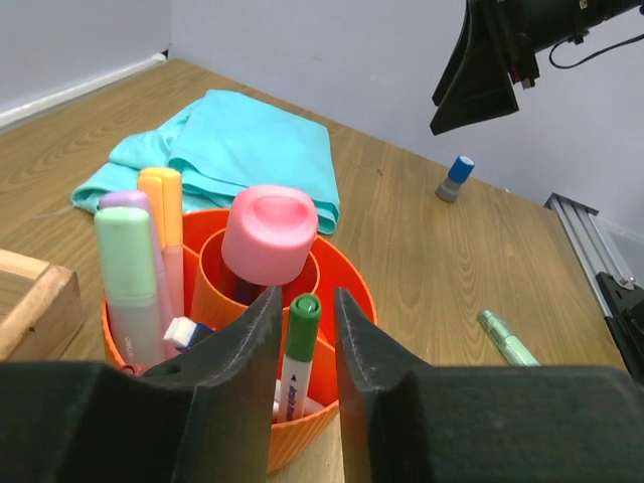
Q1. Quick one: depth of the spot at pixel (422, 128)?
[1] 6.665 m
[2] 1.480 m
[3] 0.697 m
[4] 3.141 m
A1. 3

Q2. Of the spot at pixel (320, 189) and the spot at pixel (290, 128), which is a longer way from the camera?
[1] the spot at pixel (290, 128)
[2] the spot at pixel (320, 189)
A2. 1

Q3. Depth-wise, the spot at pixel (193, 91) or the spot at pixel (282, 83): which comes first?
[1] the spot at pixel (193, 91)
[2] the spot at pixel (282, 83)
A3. 1

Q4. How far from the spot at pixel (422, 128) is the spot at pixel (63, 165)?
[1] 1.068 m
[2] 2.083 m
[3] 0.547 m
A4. 3

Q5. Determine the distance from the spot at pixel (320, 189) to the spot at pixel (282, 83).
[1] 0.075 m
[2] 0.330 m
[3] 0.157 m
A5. 2

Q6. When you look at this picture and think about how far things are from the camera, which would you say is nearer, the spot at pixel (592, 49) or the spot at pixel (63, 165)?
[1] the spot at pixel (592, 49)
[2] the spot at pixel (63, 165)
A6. 2

